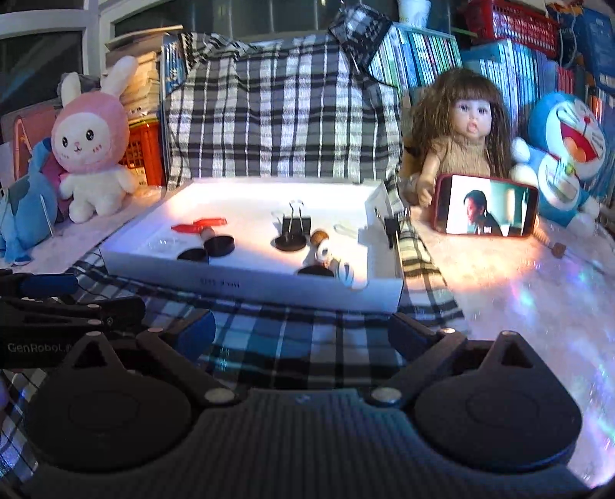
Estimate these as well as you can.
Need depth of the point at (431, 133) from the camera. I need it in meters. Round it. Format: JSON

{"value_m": 0.37}

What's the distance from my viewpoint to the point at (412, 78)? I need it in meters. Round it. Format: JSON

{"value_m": 0.44}

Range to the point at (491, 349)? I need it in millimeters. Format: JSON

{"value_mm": 69}

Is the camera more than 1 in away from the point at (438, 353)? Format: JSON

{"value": true}

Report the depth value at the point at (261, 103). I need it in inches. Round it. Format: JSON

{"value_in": 16}

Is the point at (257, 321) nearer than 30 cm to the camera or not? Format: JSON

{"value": true}

